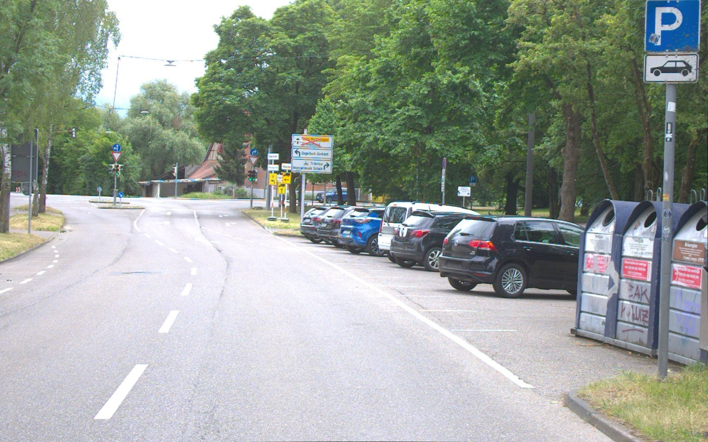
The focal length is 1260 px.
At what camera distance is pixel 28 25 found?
39.8 meters

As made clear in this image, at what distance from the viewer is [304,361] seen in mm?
12549

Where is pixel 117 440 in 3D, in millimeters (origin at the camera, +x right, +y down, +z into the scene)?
(-1551, 1473, 8360)

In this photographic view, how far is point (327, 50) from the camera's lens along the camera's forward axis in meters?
79.3

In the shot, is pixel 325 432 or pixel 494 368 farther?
pixel 494 368

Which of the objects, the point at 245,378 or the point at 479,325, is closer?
the point at 245,378

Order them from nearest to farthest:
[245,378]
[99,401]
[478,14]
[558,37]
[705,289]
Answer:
[99,401] → [245,378] → [705,289] → [558,37] → [478,14]

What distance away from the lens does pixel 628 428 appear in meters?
8.34

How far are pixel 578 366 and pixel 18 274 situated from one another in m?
18.8

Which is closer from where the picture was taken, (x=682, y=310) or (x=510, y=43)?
(x=682, y=310)

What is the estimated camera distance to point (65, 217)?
63.2m

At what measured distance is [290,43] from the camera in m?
78.2

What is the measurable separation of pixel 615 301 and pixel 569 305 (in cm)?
710

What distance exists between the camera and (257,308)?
18.8 meters

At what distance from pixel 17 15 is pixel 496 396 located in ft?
92.6

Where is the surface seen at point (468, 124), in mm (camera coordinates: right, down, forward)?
(4721, -3696, 51087)

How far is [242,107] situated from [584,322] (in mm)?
61265

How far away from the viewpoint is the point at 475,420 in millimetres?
9149

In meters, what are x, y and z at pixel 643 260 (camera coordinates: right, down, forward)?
(3.20, 0.49, 13.88)

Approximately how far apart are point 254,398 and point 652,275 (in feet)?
17.8

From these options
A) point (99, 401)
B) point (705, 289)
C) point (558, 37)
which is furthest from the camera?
point (558, 37)

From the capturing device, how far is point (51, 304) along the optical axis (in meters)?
20.0

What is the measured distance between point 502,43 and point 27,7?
1372 cm
